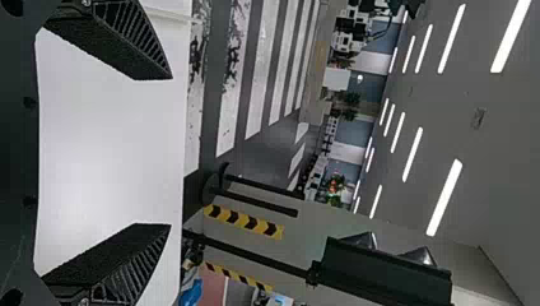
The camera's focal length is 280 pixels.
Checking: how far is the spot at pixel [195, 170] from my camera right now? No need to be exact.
Estimated at 2.4 m.
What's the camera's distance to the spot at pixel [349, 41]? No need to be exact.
That's 8.3 m.
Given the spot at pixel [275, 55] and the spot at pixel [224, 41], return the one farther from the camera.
The more distant is the spot at pixel [275, 55].
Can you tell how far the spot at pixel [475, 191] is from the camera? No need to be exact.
Roughly 3.1 m.
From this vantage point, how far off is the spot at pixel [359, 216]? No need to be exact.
The depth is 3.0 m.
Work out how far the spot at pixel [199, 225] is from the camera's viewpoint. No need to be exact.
Close to 2.7 m.
